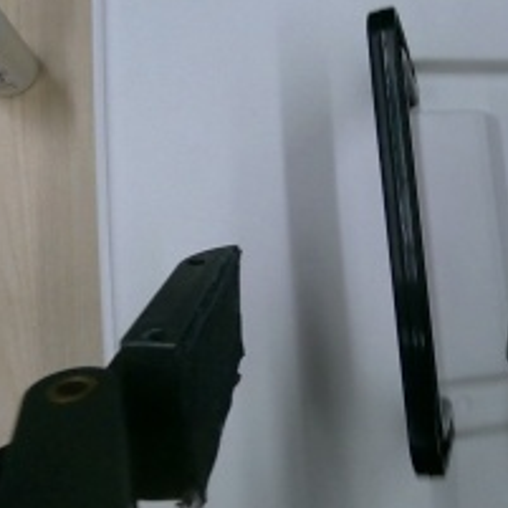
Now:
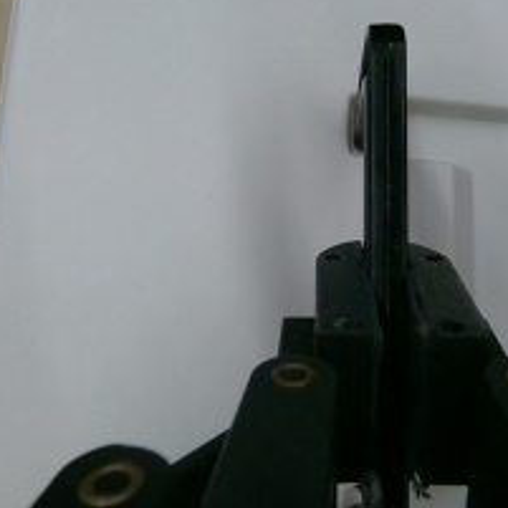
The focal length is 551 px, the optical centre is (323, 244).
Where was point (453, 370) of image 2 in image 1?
on the gripper
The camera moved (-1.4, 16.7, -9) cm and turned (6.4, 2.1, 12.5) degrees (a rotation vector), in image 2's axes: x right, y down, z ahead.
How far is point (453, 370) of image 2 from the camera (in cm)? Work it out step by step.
In image 1: it moves with the camera, so can't triangulate
Depth by eye ≈ 7.4 cm
